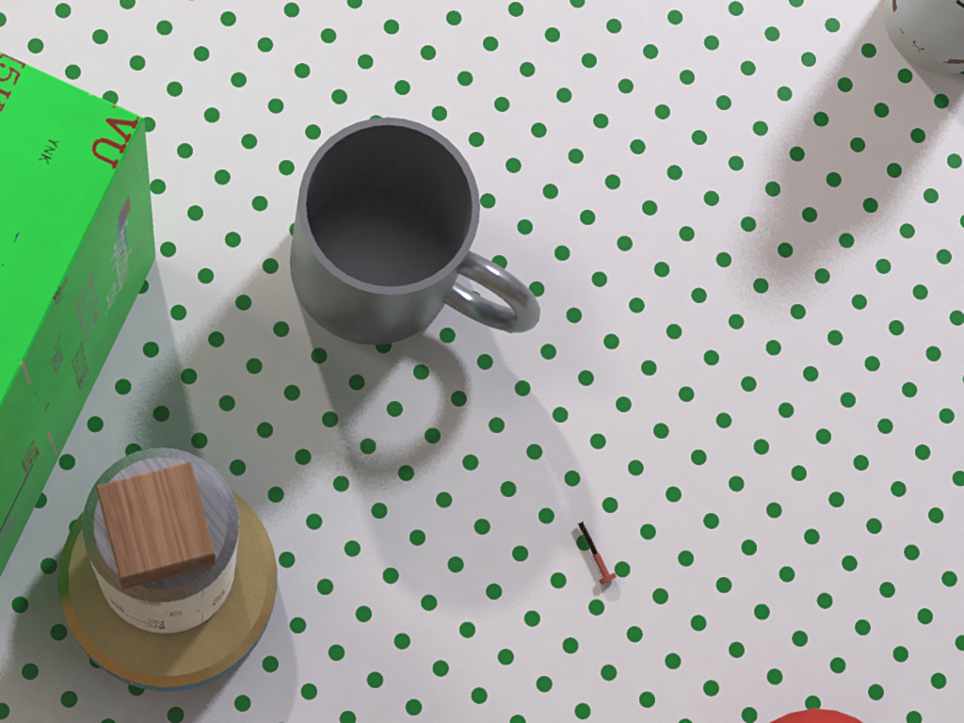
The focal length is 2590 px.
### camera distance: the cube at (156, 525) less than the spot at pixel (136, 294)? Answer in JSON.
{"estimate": true}

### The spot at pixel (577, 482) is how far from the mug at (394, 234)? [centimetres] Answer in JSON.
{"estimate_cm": 12.7}

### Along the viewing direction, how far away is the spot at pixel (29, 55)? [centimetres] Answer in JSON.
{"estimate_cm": 107.7}

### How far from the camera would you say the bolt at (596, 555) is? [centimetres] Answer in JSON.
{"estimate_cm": 105.8}

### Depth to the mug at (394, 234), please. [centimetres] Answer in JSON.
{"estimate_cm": 107.5}

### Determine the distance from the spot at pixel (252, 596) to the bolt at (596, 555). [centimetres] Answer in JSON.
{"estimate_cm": 14.5}

